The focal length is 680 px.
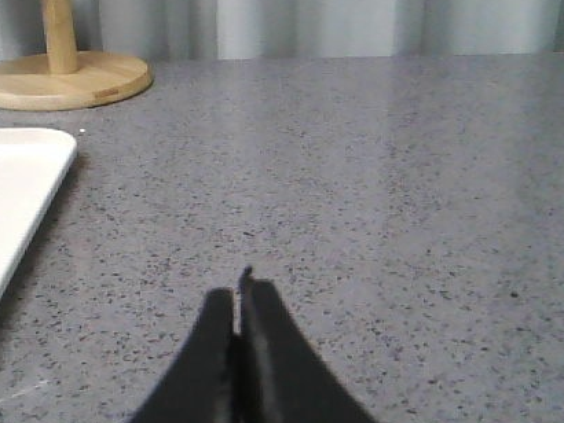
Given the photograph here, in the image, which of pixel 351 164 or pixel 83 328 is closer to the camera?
pixel 83 328

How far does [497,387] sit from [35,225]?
216mm

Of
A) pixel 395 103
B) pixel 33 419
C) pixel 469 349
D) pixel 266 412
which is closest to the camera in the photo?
pixel 266 412

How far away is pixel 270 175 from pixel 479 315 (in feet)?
0.533

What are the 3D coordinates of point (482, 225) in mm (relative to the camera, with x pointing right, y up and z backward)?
(103, -7, -363)

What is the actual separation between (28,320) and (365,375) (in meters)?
0.138

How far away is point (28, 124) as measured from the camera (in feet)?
1.591

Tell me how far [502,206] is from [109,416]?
0.796ft

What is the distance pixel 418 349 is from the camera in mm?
272

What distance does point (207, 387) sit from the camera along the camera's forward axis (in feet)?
0.272

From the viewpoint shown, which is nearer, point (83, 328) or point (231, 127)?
point (83, 328)

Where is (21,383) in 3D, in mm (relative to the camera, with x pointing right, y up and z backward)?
(-95, -63, -248)

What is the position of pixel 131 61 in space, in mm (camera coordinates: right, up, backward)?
(-136, 135, -594)

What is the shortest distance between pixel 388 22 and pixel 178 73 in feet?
0.691

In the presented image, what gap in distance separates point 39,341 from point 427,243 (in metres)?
0.187

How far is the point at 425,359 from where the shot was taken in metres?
0.267

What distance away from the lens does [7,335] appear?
0.892ft

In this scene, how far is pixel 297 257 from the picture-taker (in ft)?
1.078

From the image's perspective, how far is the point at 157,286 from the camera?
0.998 feet

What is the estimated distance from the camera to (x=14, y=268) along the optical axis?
29.6 cm

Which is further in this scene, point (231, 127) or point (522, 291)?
point (231, 127)

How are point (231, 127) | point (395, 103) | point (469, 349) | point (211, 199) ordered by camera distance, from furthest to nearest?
point (395, 103)
point (231, 127)
point (211, 199)
point (469, 349)

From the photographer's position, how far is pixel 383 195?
39.2 centimetres
